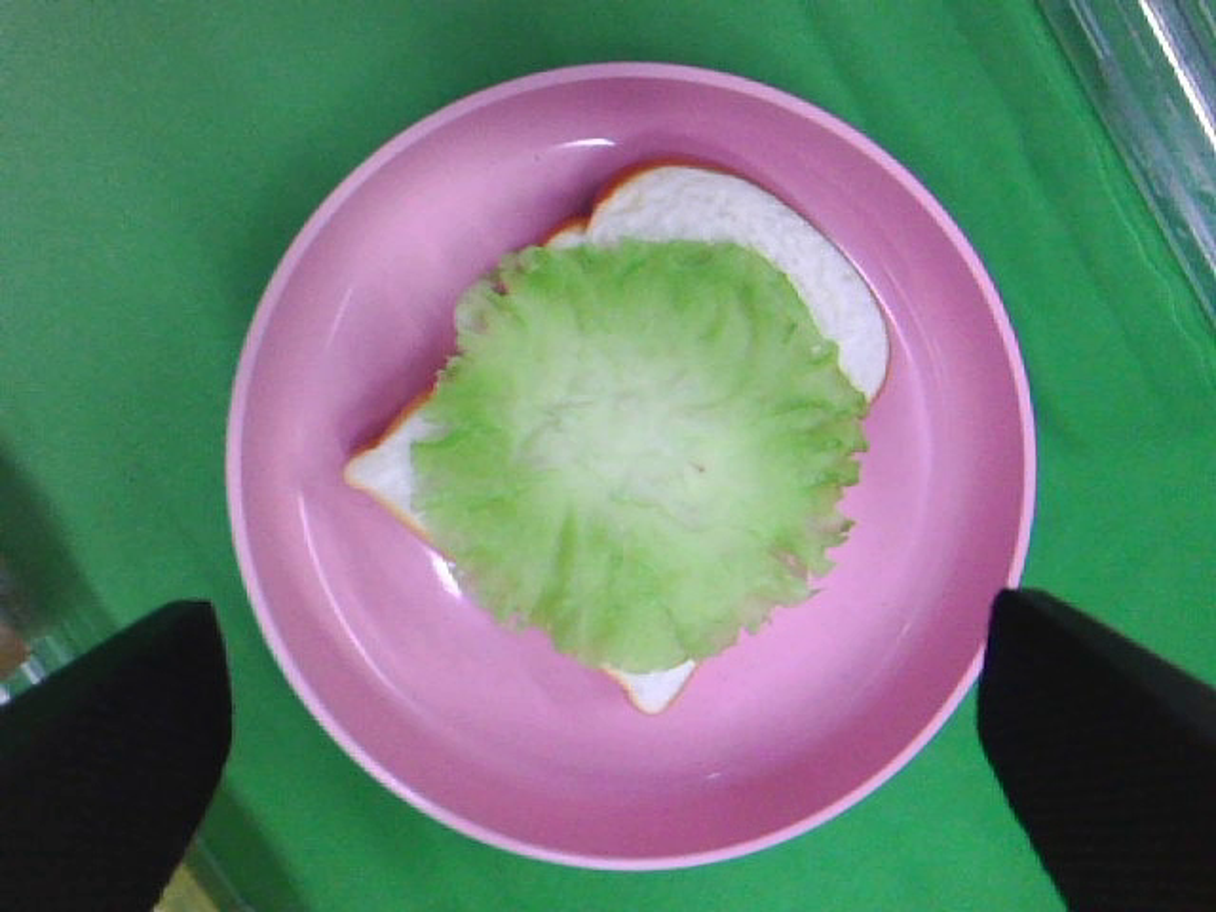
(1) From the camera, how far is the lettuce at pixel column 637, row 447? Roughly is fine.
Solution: 25cm
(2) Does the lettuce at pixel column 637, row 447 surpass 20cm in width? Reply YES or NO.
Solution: NO
